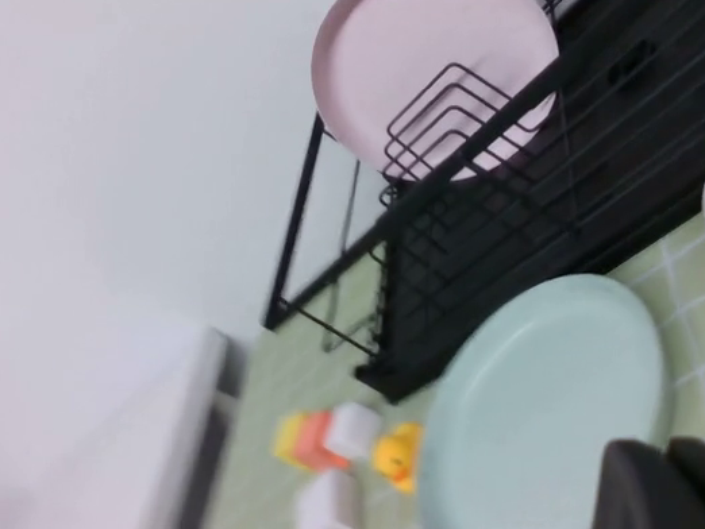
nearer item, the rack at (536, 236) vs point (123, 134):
The rack at (536, 236).
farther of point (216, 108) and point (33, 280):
Point (33, 280).
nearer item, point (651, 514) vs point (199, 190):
Point (651, 514).
